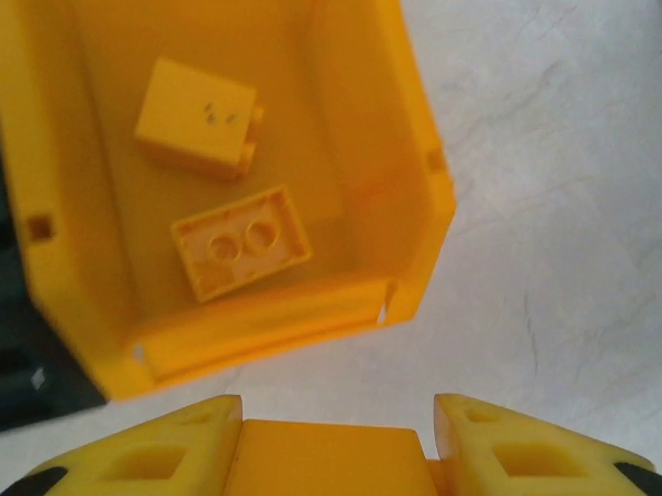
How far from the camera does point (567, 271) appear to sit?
0.801 ft

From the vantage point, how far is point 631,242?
0.847ft

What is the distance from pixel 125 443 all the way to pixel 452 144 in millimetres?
208

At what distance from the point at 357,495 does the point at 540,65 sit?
0.850 feet

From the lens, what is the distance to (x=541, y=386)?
0.23 metres

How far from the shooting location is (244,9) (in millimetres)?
204

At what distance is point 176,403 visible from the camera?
18.6cm

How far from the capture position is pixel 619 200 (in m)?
0.26

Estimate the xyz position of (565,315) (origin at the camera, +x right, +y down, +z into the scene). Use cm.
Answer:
(13.1, 3.8, 24.2)

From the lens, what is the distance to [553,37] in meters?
0.26

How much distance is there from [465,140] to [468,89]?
0.095 ft

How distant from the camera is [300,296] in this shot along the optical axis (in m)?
0.16

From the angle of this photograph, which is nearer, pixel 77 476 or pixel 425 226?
pixel 77 476

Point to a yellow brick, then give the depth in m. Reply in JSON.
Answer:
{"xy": [328, 475], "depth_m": 0.076}

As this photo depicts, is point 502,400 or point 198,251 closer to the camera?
point 198,251

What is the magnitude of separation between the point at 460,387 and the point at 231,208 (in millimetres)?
144

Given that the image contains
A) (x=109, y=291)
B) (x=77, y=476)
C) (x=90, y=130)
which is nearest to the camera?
(x=77, y=476)

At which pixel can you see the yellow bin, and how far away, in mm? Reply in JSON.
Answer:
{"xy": [423, 175], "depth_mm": 140}

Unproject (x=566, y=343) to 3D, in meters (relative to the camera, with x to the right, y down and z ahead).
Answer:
(0.131, 0.053, 0.240)
